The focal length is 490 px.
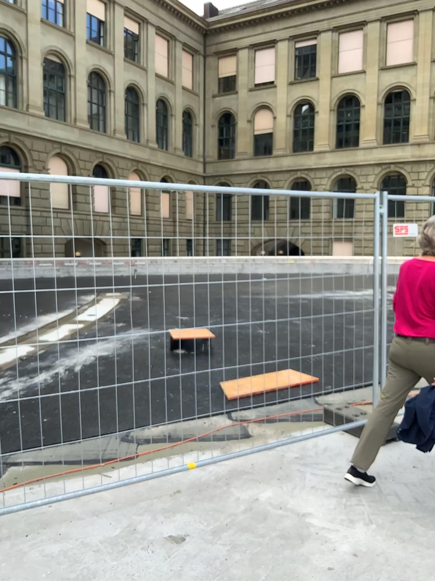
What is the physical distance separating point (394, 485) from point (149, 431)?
6.33 feet

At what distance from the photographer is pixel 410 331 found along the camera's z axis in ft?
10.1

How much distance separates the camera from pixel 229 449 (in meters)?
3.77

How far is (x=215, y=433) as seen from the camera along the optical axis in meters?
4.07

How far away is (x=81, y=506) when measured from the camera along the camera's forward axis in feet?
9.69

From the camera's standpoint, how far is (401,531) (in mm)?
2660

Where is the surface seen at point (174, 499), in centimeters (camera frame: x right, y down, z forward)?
(-27, 130, 302)

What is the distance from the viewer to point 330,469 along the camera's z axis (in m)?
3.41

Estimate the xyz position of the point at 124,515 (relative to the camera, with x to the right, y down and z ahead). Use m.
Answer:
(-0.55, 1.32, 2.85)

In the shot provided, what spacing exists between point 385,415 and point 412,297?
760mm

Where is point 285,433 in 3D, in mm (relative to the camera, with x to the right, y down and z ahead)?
(560, 1207, 4070)

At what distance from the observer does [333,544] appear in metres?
2.55

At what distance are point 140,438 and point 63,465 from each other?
0.64 meters

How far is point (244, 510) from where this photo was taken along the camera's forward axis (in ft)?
9.49

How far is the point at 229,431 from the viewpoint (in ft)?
13.5
